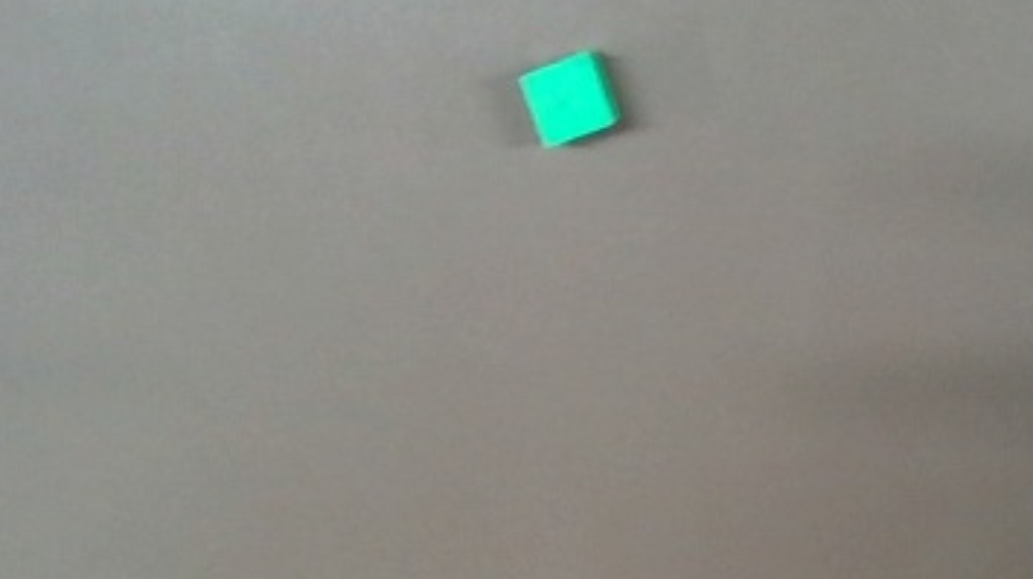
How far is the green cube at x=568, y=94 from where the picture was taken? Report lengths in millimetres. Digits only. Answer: 530
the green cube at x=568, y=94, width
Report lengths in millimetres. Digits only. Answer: 40
